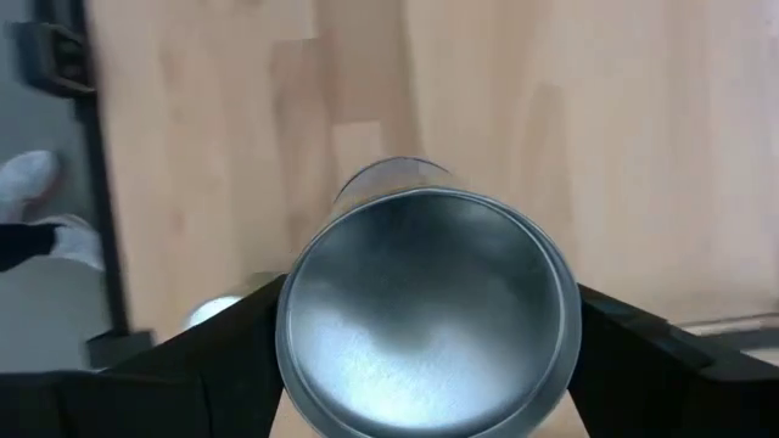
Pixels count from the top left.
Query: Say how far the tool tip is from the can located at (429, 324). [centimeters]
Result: Around 2.3cm
